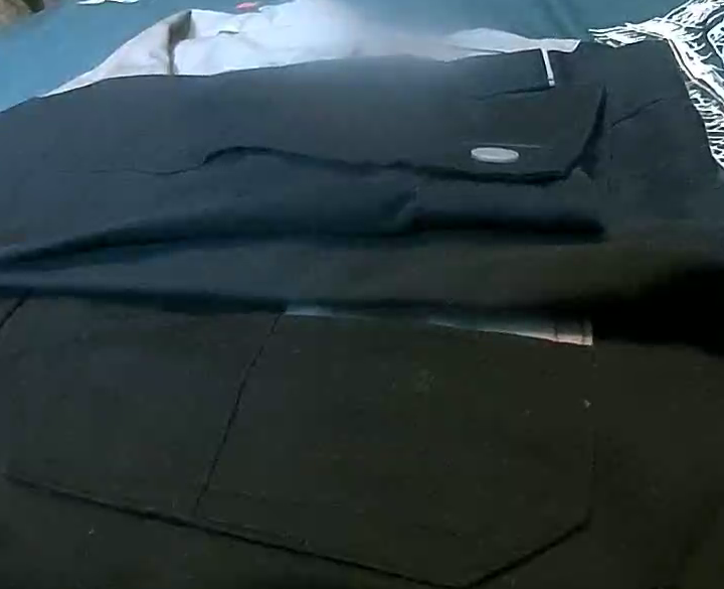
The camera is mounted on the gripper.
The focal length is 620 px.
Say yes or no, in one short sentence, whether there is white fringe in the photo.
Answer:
Yes, there is white fringe at the upper right.
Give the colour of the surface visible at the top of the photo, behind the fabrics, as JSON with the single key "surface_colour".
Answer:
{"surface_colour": "blue-green"}
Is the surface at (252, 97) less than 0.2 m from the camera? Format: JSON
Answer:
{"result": false}
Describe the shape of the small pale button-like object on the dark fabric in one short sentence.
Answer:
It looks like a flat oval.
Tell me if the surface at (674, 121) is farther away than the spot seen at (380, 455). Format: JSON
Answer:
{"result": true}
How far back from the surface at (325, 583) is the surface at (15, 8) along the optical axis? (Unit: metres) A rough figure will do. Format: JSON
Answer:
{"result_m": 1.69}
